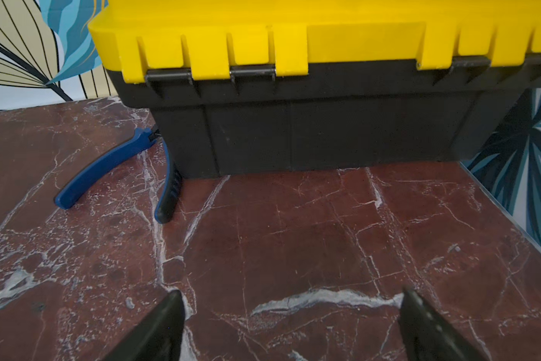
> The adjacent storage box @ column 341, row 50 or the pliers @ column 144, row 137 — which is the hand nearer to?
the adjacent storage box
